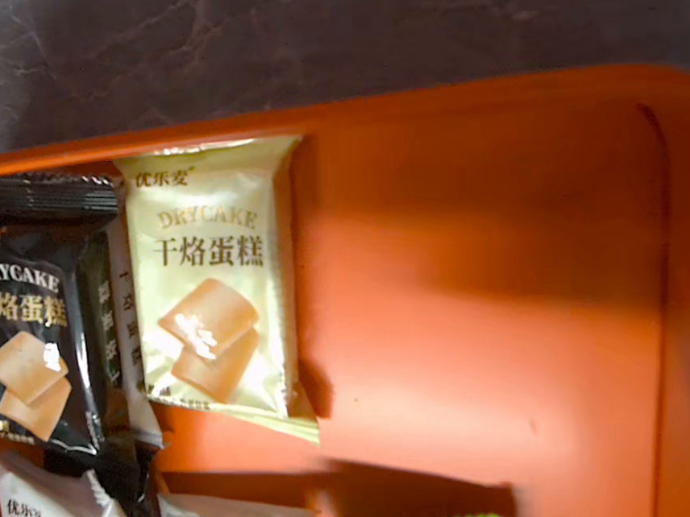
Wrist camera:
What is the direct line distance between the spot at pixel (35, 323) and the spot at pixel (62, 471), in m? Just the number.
0.051
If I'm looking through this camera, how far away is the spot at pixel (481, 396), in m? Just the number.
0.149
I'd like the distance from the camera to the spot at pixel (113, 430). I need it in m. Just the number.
0.142
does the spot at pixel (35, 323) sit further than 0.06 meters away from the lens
Yep.
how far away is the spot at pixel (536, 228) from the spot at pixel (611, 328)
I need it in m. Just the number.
0.027
